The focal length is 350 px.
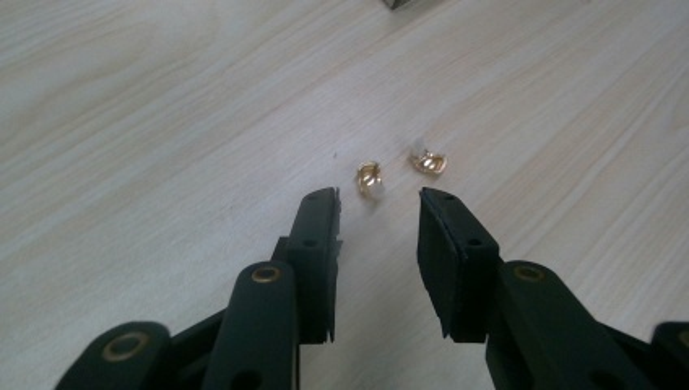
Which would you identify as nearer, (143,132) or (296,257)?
(296,257)

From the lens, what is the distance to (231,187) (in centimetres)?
13.4

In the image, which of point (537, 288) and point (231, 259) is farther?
point (231, 259)

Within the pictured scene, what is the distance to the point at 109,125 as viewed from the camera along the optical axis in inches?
5.25

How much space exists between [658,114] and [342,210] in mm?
173

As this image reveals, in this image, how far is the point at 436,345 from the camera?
12.9cm

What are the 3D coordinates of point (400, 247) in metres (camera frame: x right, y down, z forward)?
(0.022, 0.021, 0.137)

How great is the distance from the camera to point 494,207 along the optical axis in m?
0.148

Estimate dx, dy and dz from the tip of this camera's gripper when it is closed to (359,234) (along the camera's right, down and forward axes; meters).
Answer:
(-0.004, 0.009, 0.024)

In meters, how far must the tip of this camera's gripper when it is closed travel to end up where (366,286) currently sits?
0.034

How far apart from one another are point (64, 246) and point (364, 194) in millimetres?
108

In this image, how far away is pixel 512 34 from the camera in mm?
178

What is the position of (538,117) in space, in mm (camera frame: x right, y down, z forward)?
(93, -36, 166)

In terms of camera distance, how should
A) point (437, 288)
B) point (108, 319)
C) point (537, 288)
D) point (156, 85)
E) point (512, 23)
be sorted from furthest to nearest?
point (512, 23), point (156, 85), point (108, 319), point (437, 288), point (537, 288)

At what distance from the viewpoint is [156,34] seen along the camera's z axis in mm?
147

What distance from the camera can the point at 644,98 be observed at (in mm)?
180

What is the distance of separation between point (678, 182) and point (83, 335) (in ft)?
0.841

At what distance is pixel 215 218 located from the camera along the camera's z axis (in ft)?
0.426

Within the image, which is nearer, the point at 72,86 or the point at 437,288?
the point at 437,288

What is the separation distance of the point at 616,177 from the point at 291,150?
0.150m

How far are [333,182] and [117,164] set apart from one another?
0.266 feet

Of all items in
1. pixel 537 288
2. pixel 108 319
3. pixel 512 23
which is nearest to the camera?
pixel 537 288

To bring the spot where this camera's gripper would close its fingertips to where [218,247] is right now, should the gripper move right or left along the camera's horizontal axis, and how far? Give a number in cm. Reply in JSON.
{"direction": "left", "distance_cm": 5.6}

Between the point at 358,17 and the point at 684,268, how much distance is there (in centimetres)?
18.5

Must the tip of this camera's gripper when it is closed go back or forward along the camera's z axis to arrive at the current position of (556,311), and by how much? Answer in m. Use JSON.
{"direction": "back", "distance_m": 0.052}

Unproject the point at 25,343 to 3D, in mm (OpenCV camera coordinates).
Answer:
(-101, 47, 111)

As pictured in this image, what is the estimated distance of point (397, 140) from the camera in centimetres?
15.0
